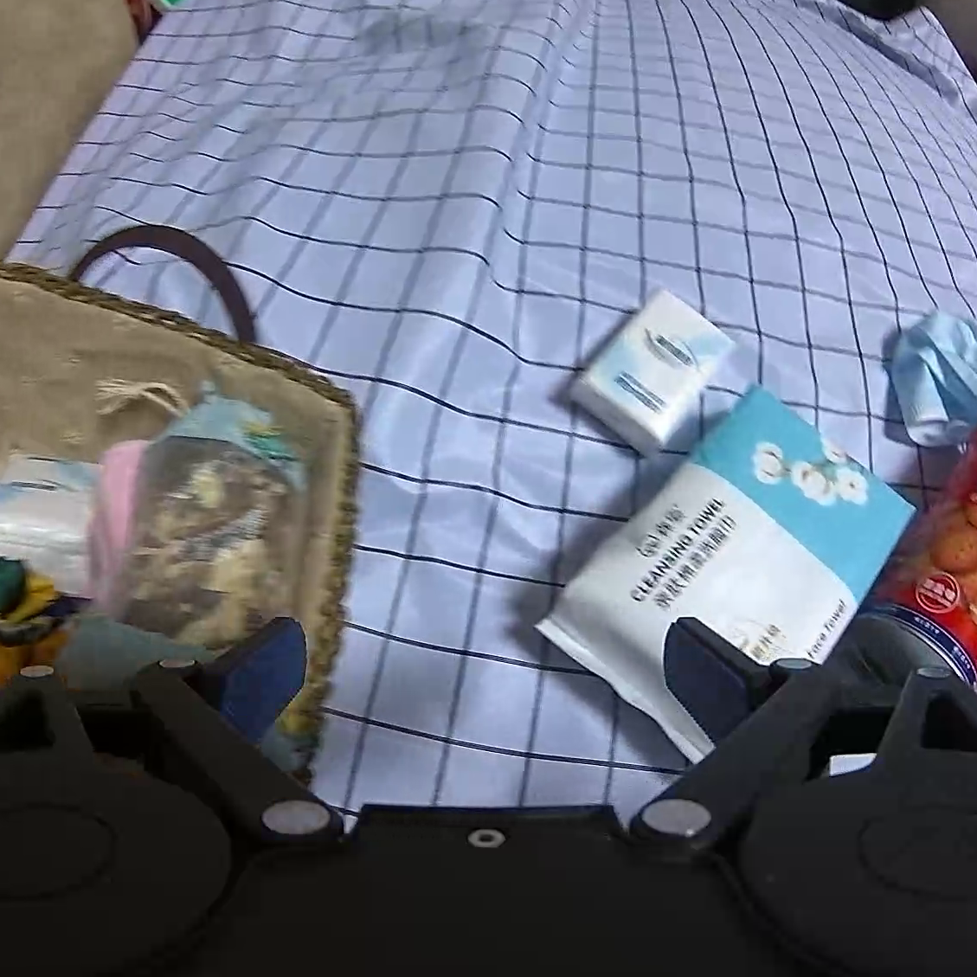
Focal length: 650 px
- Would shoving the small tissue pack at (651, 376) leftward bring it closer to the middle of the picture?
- yes
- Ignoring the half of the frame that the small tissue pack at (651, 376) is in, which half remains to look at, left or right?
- left
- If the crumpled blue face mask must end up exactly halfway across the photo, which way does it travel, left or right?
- left
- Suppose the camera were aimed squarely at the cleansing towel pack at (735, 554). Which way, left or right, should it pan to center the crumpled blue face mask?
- right
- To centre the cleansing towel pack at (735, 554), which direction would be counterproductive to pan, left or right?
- left
